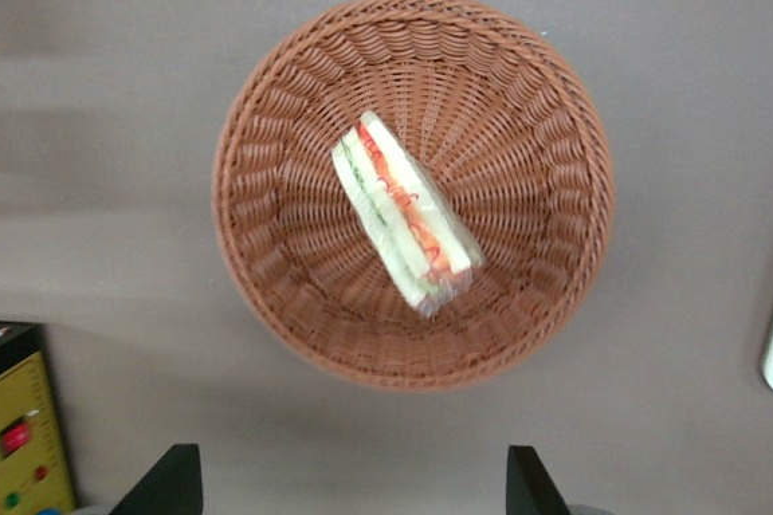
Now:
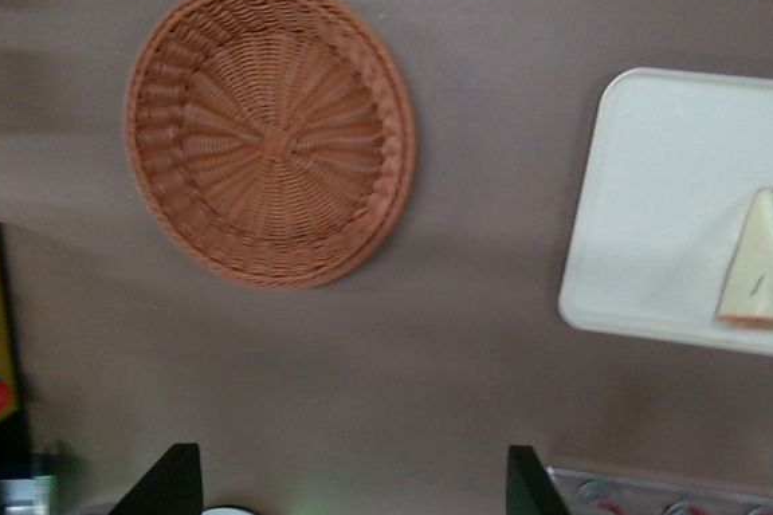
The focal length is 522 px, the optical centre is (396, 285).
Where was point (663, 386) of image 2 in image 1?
out of view
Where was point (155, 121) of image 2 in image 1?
[250, 190]
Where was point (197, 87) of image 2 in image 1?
[300, 141]
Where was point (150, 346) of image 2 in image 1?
[242, 453]
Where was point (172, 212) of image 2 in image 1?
[277, 304]
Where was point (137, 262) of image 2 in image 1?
[221, 357]
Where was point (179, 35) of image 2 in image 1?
[285, 79]
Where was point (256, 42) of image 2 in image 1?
[380, 78]
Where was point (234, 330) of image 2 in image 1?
[347, 428]
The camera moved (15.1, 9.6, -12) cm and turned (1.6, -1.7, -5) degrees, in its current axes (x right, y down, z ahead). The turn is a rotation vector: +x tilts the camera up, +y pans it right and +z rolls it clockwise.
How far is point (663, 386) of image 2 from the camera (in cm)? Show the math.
Same point in image 1: out of view, so can't triangulate
Estimated depth ≈ 58.6 cm
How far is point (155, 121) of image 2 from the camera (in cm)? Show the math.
Same point in image 1: (250, 190)
Lens distortion: small
Corrected for the turn = (250, 190) rotated by (-1.6, 1.7, 5) degrees = (275, 194)
Shift in x = 275 - 155 = 120 px
Pixels from centre = 275 - 396 = -121 px
Depth = (focal length * move right - pixels from centre * move ahead) / shift = (522 * 15.1 - (-121) * (-12)) / 120 = (7882.2 - 1452) / 120 = 6430.2 / 120 = 53.6 cm
